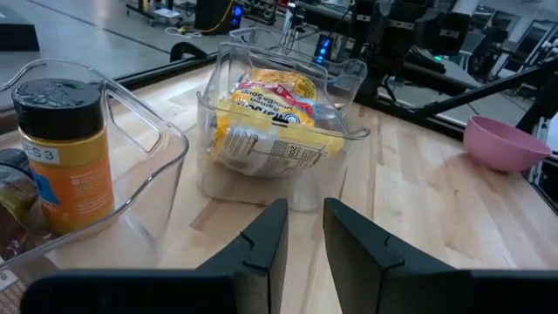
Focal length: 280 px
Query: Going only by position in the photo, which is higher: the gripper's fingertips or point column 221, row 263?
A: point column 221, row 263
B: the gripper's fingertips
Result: B
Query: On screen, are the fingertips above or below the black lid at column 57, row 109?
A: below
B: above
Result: A
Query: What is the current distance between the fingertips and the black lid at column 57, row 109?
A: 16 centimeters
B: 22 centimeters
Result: A
